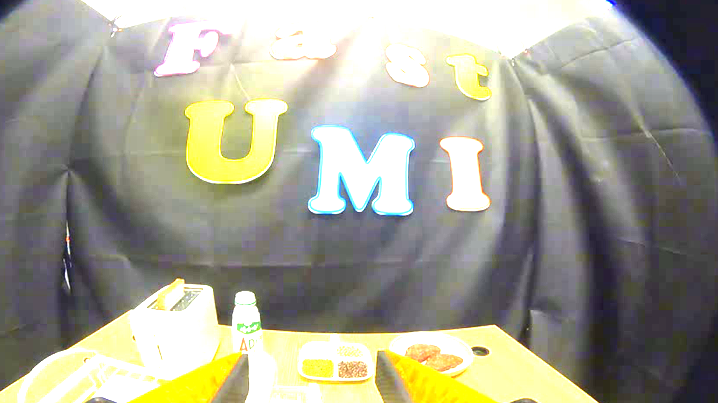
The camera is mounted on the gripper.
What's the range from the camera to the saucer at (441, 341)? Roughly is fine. Approximately 23 inches.
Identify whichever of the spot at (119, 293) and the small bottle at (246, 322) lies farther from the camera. The more distant is the spot at (119, 293).
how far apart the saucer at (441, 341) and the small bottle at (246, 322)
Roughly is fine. About 18 inches apart.
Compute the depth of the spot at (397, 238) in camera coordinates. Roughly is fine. Somewhere near 35 inches.
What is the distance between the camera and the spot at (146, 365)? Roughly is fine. Roughly 12 inches.
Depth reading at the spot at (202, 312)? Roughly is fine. Approximately 17 inches.
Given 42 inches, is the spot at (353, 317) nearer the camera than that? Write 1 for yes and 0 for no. 1
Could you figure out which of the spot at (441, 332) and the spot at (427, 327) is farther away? The spot at (427, 327) is further away.
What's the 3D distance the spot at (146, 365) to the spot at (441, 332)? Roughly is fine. 29 inches
